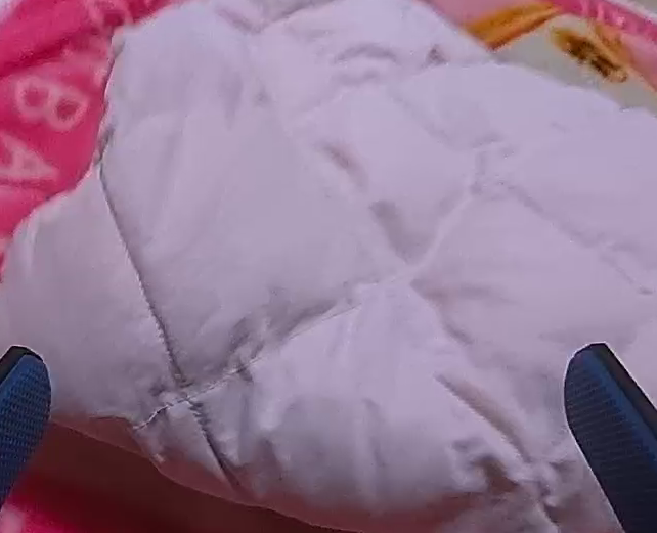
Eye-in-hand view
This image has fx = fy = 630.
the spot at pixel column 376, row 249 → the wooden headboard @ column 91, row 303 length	not in this picture
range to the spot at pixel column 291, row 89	24.3 centimeters
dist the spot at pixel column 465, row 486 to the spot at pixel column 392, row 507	2.1 centimeters
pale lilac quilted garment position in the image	column 408, row 247
